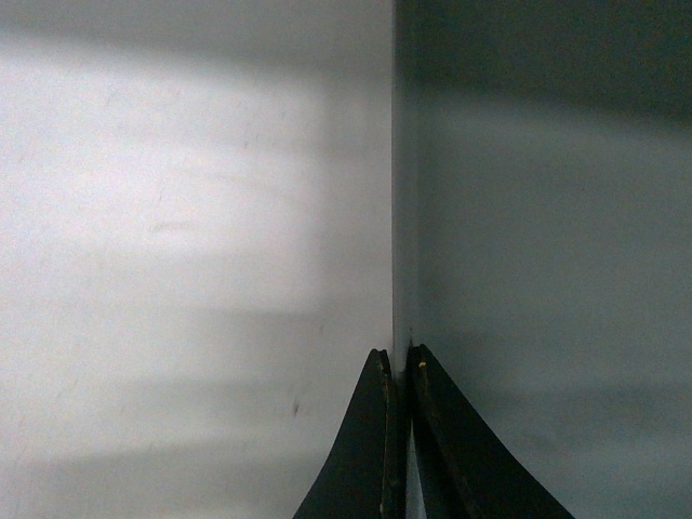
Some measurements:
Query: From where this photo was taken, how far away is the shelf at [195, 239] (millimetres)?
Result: 105
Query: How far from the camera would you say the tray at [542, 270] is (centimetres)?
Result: 11.0
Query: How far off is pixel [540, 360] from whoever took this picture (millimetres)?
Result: 107
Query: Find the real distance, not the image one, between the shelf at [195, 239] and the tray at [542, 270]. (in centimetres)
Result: 8.7
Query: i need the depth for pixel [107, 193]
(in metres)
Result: 0.104
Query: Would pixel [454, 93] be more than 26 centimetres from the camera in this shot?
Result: No.
